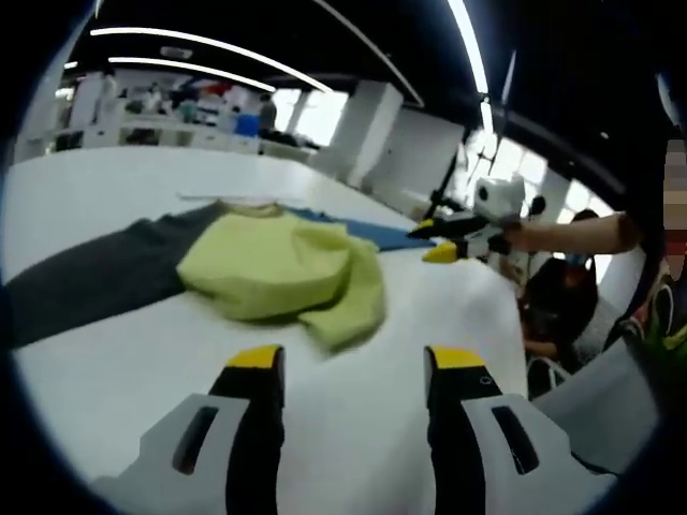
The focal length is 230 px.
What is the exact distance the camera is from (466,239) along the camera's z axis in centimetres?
30.4

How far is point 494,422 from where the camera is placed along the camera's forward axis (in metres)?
0.044

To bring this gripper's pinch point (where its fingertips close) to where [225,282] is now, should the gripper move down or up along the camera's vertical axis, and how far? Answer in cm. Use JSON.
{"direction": "up", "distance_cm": 2.4}

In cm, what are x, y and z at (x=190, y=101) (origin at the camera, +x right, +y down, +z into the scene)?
(-387.8, -359.0, 350.7)

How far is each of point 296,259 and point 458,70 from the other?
393.9 centimetres

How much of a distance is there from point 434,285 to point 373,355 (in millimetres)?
226

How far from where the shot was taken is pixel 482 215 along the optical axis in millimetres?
320

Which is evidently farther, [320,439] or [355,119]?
[355,119]

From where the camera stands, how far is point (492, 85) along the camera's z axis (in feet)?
7.060

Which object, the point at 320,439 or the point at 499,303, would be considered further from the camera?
the point at 499,303

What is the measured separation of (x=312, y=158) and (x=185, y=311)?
8.985 feet

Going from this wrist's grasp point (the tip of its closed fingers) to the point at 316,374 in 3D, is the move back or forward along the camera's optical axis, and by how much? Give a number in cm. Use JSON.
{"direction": "forward", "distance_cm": 2.4}

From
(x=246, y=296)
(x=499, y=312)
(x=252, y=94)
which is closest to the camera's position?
(x=246, y=296)

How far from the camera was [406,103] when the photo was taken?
4.315m

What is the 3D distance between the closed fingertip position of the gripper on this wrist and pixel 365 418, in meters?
0.066

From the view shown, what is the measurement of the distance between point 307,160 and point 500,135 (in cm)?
225.2

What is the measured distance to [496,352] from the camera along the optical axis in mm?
249

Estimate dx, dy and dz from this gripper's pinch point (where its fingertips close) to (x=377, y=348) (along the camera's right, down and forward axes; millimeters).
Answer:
(25, 39, 73)

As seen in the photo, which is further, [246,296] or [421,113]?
[421,113]

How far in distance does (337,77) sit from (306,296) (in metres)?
5.509

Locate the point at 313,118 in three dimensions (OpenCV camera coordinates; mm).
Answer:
(-948, -3263, 4880)

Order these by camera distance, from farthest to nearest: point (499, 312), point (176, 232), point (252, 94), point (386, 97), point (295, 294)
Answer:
point (252, 94) > point (386, 97) > point (499, 312) > point (176, 232) > point (295, 294)

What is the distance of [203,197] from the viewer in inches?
13.09

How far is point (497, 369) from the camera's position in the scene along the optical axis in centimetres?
21.5

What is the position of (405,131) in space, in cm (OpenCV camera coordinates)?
(116.1, -265.0, 446.1)

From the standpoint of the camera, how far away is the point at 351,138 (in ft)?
13.280

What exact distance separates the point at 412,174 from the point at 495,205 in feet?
15.140
